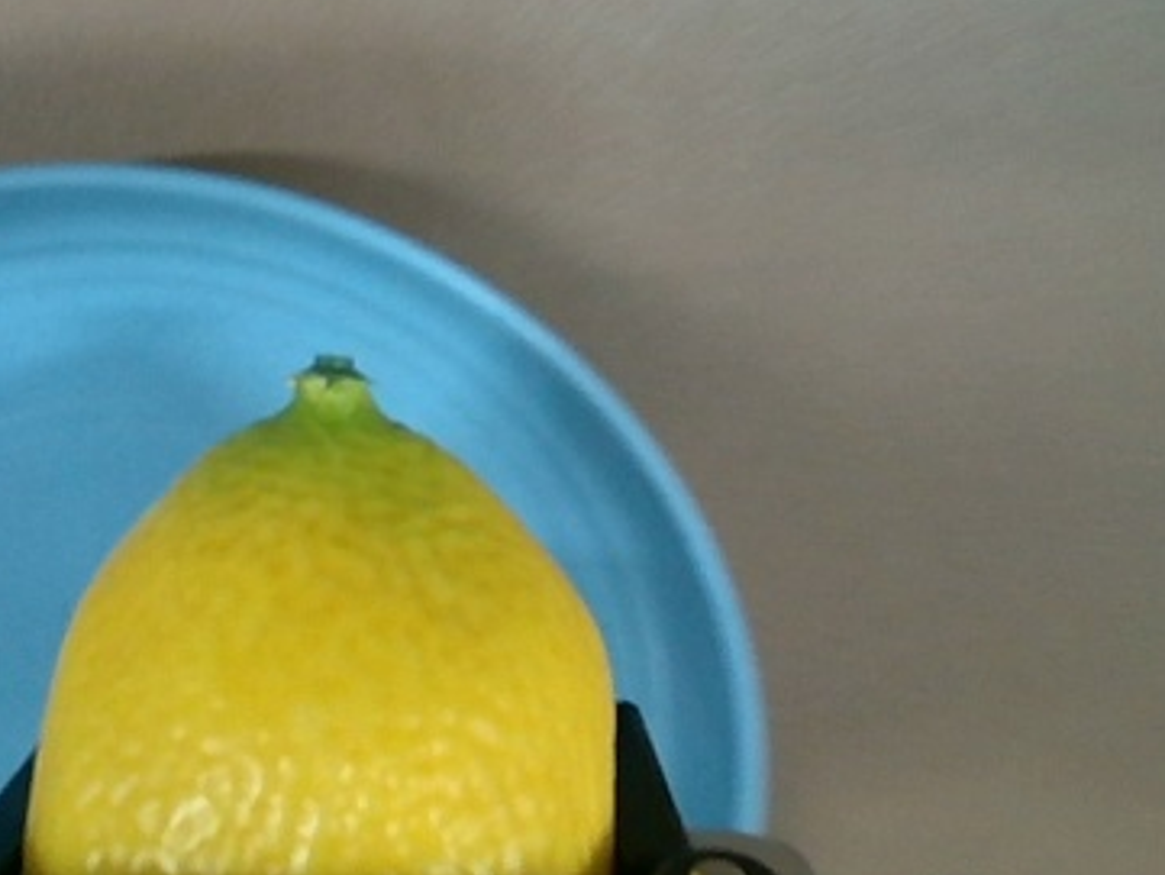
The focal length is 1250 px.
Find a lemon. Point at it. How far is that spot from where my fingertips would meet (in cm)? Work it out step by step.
Where the fingertips would meet: at (347, 750), depth ≈ 16.4 cm
Lemon: at (327, 805), depth ≈ 10.2 cm
Forward = object depth − fingertip depth = 10.2 − 16.4 = -6.2 cm
Right of the fingertips ≈ 0.2 cm
Down from the fingertips ≈ -1.8 cm
Straight-line distance = √(forward² + right² + down²) = √((-6.2)² + 0.2² + (-1.8)²) = 6.5 cm
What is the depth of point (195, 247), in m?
0.184
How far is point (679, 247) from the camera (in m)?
0.205
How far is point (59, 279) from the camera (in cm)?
18.8
